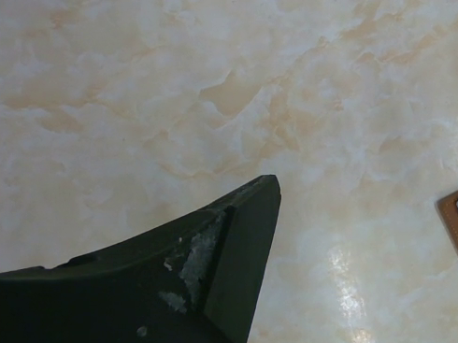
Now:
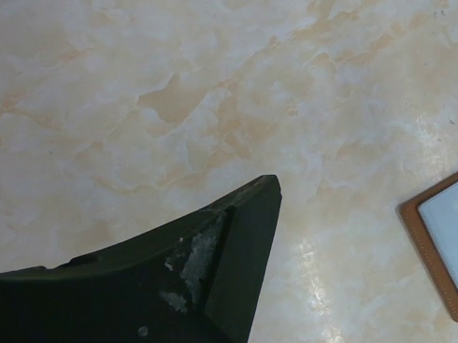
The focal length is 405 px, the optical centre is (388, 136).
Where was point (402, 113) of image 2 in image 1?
[442, 111]
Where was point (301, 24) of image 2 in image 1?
[348, 25]
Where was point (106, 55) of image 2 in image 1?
[173, 52]
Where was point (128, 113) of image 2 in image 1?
[190, 105]
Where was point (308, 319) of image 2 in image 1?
[349, 306]
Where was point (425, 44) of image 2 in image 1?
out of view
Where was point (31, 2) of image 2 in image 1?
[113, 5]
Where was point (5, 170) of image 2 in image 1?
[85, 154]
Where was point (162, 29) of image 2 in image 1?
[222, 29]
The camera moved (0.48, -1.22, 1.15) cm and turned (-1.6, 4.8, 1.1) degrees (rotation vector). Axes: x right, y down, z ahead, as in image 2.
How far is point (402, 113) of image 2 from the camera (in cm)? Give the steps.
Same point in image 1: (442, 111)
Lens distortion: small
Without the rotation = (442, 111) rotated by (1.6, -4.8, -1.1) degrees = (407, 99)
Parallax in y = 99 - 113 = -14 px
Pixels from centre = 99 - 136 = -37 px
Depth = (focal length · move down - pixels from centre · move ahead) / parallax = (405 · (-1.22) - (-37) · 1.15) / (-14) = (-494.1 - (-42.55)) / (-14) = -451.55 / (-14) = 32.3 cm
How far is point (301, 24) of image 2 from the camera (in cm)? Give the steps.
Same point in image 1: (348, 25)
Lens distortion: small
Without the rotation = (348, 25) rotated by (1.6, -4.8, -1.1) degrees = (311, 12)
Parallax in y = 12 - 24 = -12 px
Pixels from centre = 12 - 136 = -124 px
Depth = (focal length · move down - pixels from centre · move ahead) / parallax = (405 · (-1.22) - (-124) · 1.15) / (-12) = (-494.1 - (-142.6)) / (-12) = -351.5 / (-12) = 29.3 cm
